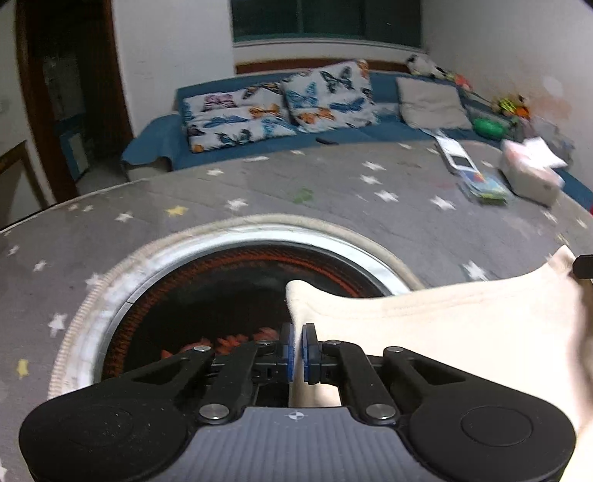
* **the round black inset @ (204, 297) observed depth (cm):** 21.7
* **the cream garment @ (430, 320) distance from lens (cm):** 17.9
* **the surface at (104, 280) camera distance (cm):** 23.3
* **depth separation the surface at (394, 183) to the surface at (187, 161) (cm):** 96.0
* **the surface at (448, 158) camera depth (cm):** 40.5
